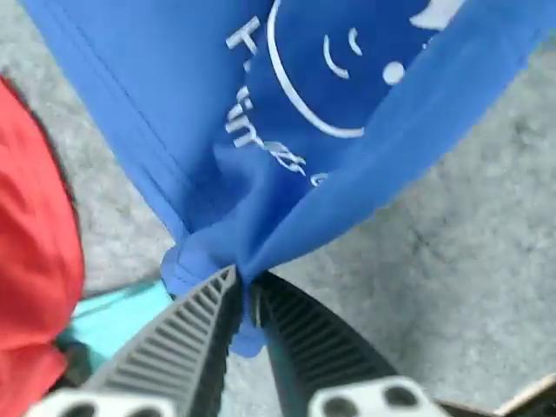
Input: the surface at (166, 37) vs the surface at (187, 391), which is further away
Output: surface at (166, 37)
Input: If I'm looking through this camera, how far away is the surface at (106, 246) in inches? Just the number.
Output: 9.2
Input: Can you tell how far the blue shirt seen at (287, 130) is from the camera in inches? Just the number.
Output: 7.8
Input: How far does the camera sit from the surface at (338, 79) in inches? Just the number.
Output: 7.4
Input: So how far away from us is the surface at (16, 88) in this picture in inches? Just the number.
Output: 8.3
